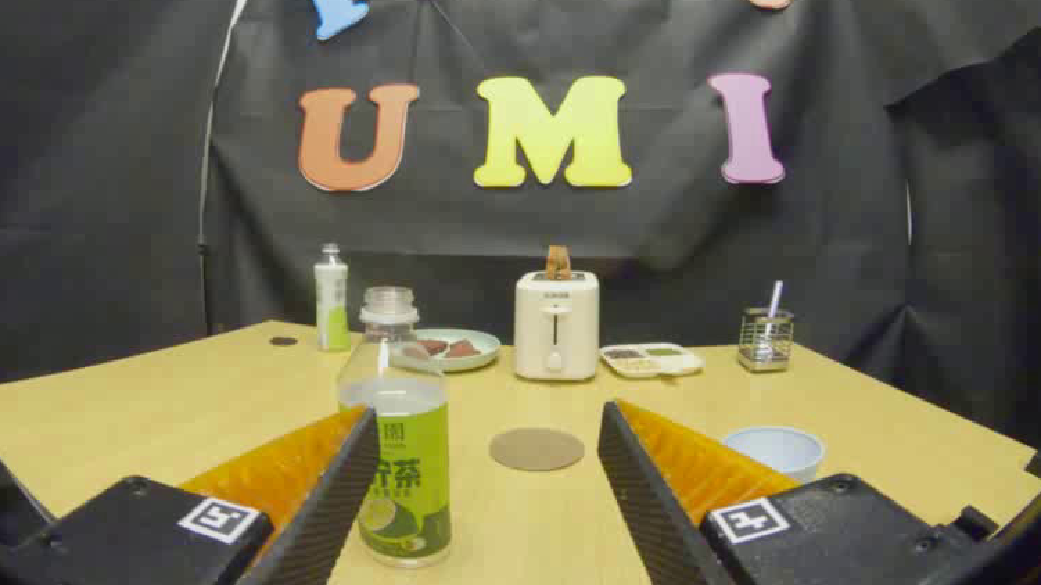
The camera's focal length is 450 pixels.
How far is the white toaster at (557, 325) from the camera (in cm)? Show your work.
True span ≈ 12.0 cm
Opposite edges: (514, 325), (598, 325)
Span in pixels = 598 - 514 = 84 px
Depth = focal length · true span / span in pixels = 450 · 12.0 / 84 = 64.3 cm
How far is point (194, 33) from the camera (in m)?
0.89
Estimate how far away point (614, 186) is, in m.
0.93
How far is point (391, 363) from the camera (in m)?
0.21
